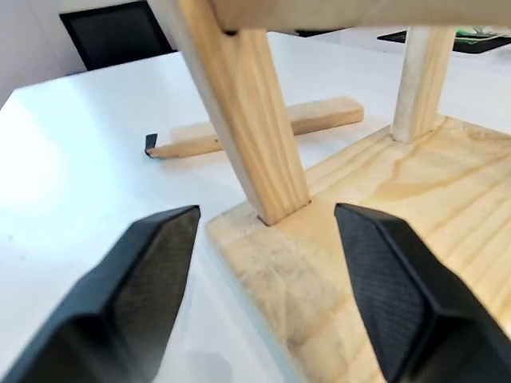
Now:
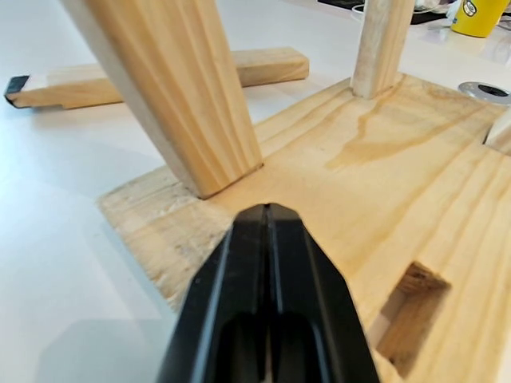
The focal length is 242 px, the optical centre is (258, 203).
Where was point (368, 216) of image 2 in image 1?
hidden
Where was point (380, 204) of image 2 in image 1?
hidden
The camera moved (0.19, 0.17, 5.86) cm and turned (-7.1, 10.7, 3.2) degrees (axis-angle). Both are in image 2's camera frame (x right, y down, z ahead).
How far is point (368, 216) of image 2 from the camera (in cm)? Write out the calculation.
Same point in image 1: hidden, so can't triangulate
Depth by eye ~ 10.7 cm
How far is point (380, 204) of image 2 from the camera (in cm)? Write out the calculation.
Same point in image 1: hidden, so can't triangulate
Depth by eye ~ 11.3 cm
